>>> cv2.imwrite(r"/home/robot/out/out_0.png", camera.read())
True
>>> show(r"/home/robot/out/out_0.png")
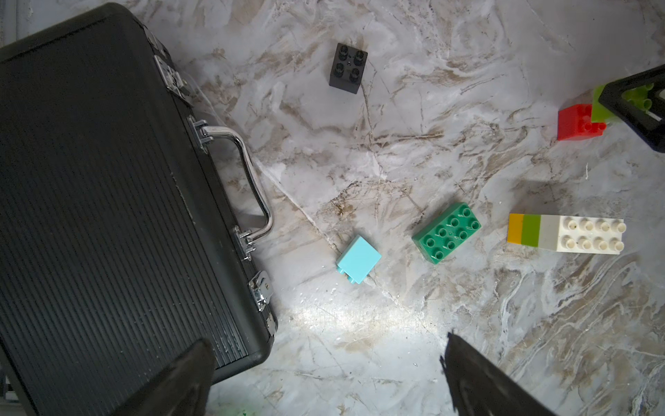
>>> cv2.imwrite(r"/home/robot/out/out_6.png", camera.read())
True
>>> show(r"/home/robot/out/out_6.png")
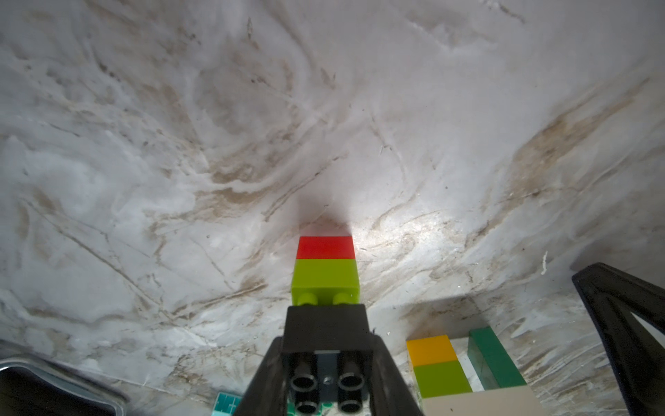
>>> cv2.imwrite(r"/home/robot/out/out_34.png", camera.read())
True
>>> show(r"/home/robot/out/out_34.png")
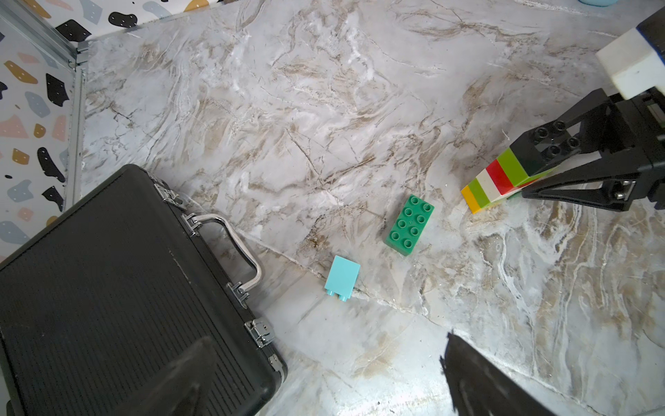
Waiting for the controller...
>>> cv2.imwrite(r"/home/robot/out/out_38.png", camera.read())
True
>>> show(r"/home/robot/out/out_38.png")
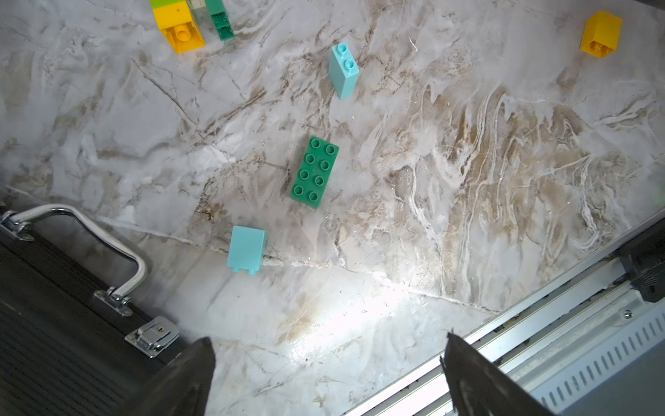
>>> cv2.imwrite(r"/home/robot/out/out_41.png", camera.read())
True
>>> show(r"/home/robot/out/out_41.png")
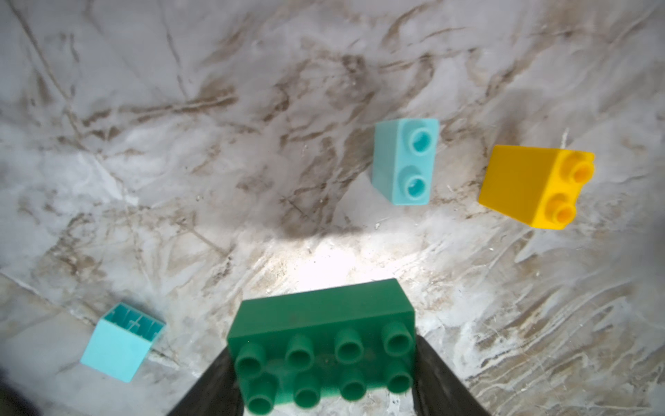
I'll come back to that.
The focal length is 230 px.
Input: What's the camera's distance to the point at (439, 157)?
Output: roughly 5.1 inches
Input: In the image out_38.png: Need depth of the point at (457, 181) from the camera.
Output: roughly 10.8 inches
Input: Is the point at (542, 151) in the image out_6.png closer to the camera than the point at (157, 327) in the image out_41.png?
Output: yes
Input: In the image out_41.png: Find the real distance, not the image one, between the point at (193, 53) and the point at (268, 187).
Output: roughly 2.7 inches
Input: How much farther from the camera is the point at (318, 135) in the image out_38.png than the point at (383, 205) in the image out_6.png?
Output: 5.1 inches
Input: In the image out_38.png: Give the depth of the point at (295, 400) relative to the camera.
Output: roughly 9.6 inches
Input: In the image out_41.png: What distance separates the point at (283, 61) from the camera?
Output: roughly 4.5 inches
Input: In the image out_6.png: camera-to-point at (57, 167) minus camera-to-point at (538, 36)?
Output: roughly 1.1 inches
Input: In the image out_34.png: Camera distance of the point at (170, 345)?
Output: roughly 8.5 inches
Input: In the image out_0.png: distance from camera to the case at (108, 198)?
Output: roughly 7.3 inches
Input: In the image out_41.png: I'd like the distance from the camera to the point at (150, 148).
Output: roughly 4.9 inches
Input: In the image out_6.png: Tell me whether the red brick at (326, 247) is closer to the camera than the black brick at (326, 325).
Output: no
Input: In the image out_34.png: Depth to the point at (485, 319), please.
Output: roughly 10.3 inches
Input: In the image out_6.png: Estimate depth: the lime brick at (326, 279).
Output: roughly 4.3 inches
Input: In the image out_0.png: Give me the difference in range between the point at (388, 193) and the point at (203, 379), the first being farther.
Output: roughly 6.9 inches
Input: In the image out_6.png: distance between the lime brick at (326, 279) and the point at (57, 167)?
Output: roughly 6.0 inches
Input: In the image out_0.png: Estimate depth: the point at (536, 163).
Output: roughly 10.7 inches
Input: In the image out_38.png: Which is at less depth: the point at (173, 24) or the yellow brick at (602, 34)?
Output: the point at (173, 24)
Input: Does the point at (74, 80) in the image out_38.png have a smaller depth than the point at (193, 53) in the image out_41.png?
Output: no
